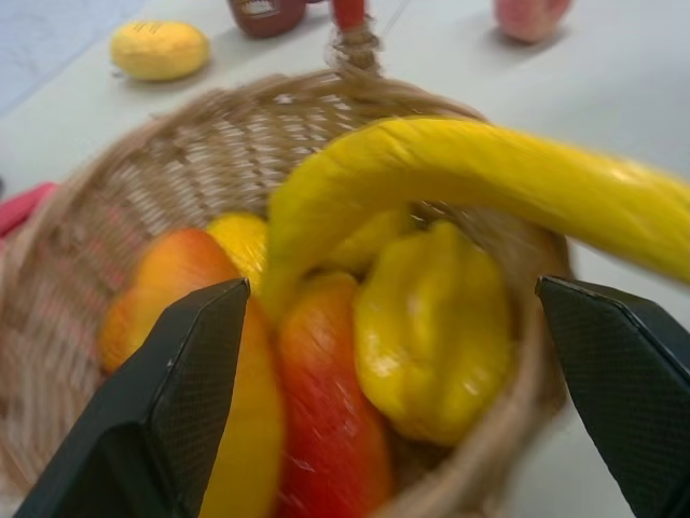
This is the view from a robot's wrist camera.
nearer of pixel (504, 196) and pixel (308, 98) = pixel (504, 196)
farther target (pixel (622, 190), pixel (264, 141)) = pixel (264, 141)
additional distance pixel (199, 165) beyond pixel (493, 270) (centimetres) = 5
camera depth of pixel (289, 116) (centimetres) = 22
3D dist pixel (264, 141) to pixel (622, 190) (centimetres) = 17
